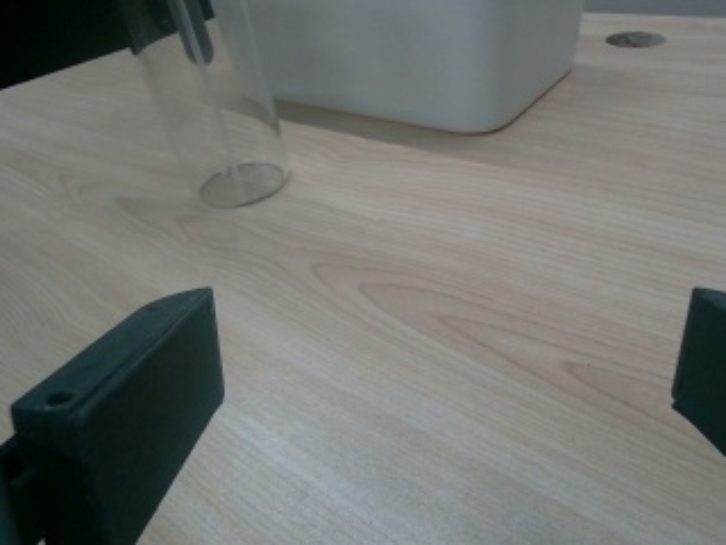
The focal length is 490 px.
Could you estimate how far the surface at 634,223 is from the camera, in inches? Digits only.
8.5
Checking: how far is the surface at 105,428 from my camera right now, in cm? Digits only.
6.4
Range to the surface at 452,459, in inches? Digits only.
5.7
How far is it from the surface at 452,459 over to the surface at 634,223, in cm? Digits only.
14.5
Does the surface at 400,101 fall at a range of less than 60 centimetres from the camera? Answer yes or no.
Yes.
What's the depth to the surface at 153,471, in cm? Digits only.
7.5
